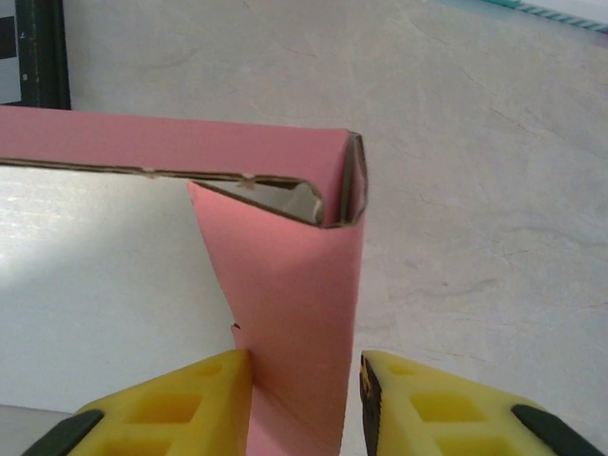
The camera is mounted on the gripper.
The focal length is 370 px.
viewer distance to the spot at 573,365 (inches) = 12
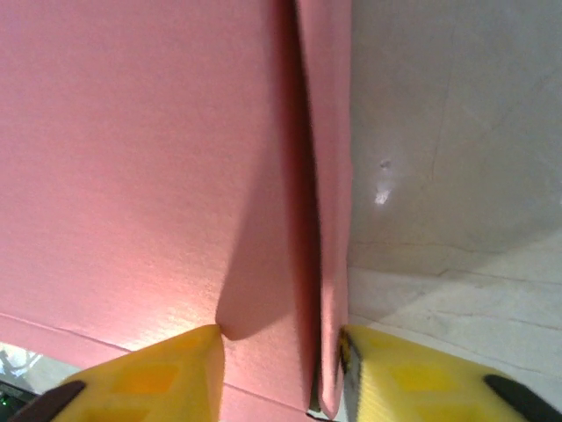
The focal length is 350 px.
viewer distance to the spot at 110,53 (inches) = 3
